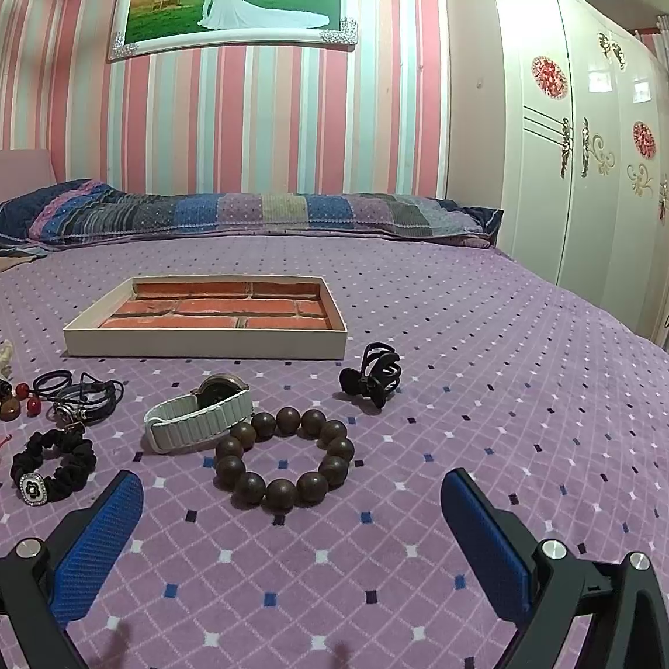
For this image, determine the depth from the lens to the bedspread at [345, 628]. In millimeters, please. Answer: I'd say 148 mm.
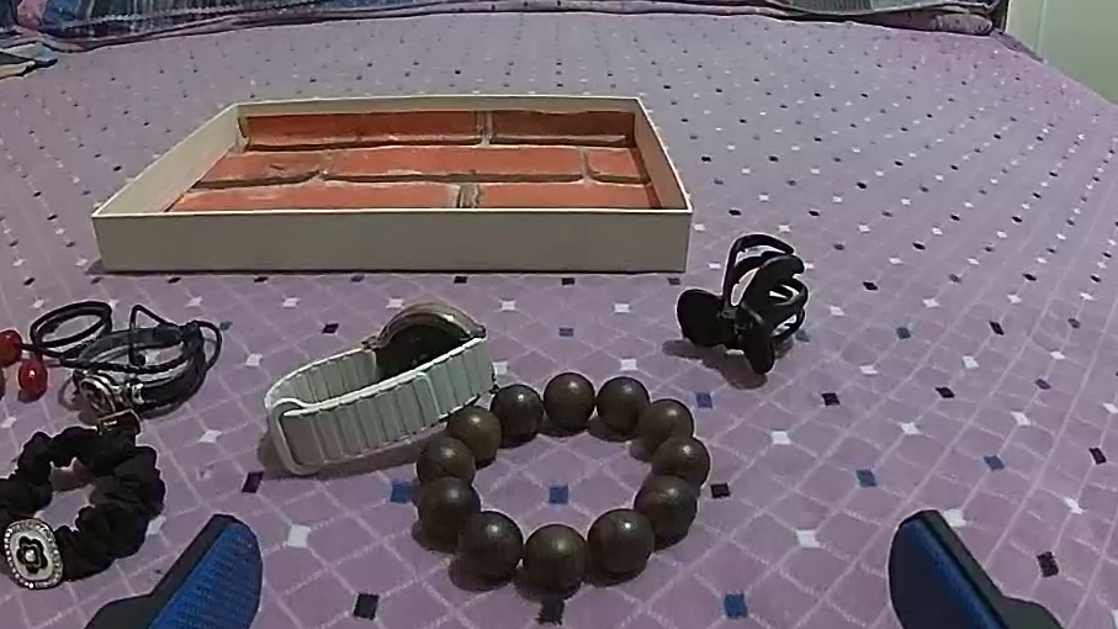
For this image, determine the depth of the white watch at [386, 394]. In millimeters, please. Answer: I'd say 246 mm.
